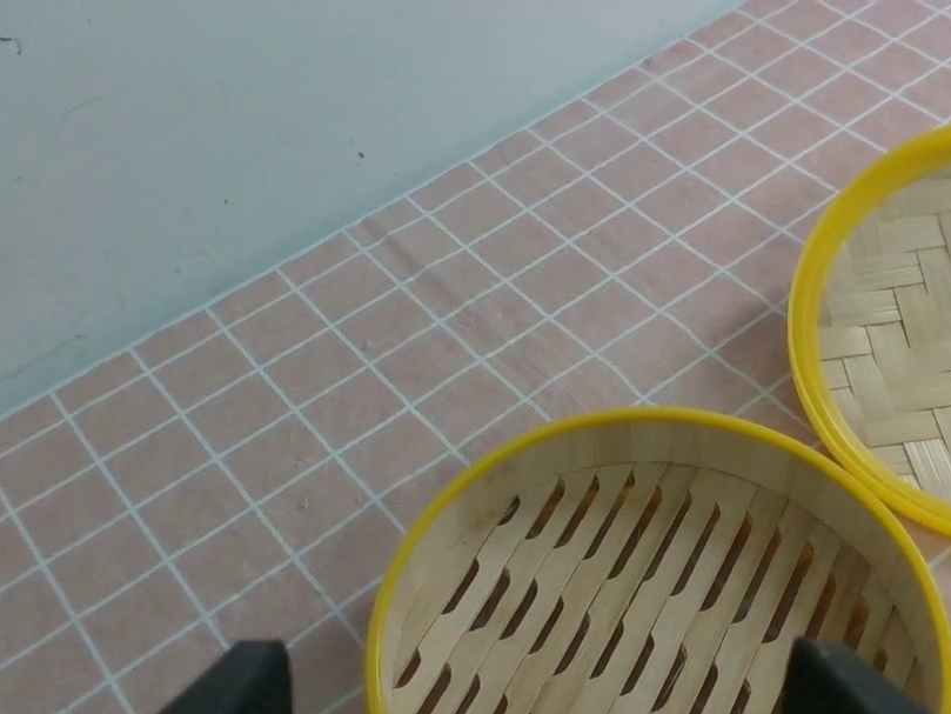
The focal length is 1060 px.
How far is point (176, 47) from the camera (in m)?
0.53
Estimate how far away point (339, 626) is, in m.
0.50
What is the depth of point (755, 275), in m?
0.61
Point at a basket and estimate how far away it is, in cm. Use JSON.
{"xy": [676, 420], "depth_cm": 48.7}
